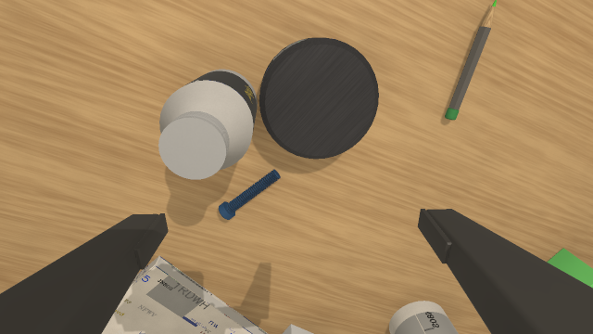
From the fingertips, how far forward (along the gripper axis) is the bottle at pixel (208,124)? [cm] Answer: In the pointing direction, the distance still to close between the jaws and the bottle at pixel (208,124) is 5.8 centimetres.
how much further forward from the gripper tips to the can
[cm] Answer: Projected onto the approach axis, the distance from the fingertips to the can comes to 13.8 centimetres.
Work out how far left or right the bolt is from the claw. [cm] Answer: I need to move sideways to line up with the bolt, and the move is 3.8 centimetres left.
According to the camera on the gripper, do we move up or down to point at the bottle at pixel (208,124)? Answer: For the fingers to point right at the bottle at pixel (208,124), the wrist-cam view says move up.
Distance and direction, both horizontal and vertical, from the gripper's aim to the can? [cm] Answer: For the TCP to aim directly at the can, the required in-plane correction is 1.8 centimetres right and 1.1 centimetres up.
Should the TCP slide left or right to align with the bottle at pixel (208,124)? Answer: With respect to the fingers, the bottle at pixel (208,124) is located on the left.
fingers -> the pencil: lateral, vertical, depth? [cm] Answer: The TCP reaches the pencil after a tool-frame translation of 13.9 centimetres right, 3.0 centimetres up and 17.2 centimetres forward.
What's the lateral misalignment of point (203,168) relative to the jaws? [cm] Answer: The lateral shift required before the jaws line up with point (203,168) is 4.2 centimetres left.
